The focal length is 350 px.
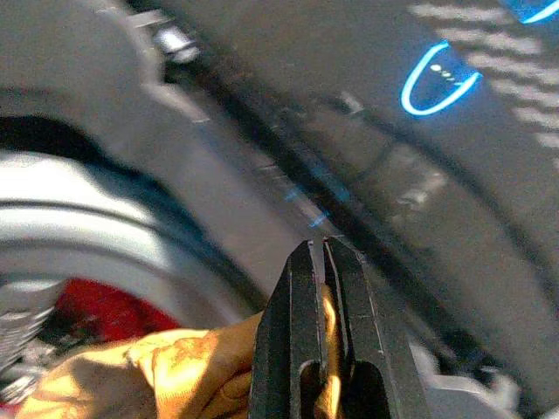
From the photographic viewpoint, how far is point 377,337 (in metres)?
0.07

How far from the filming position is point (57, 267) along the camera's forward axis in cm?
30.5

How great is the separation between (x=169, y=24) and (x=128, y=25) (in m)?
0.03

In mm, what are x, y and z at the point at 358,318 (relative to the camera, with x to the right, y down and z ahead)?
(17, 24, 74)

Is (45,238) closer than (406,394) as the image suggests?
No

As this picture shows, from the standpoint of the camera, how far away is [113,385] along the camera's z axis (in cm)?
11.0

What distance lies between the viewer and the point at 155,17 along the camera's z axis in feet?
0.73

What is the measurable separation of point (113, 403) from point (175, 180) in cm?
17.2

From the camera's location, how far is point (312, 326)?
0.234 feet

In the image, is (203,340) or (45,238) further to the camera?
(45,238)

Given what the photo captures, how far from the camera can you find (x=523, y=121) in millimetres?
190

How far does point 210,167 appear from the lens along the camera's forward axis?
0.24 m

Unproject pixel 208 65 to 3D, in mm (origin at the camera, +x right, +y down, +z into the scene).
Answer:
(-49, -97, 244)

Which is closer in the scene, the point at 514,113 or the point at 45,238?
the point at 514,113

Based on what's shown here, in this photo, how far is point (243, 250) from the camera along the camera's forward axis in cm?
26.3

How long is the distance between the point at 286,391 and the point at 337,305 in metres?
0.02

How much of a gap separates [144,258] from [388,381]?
276 millimetres
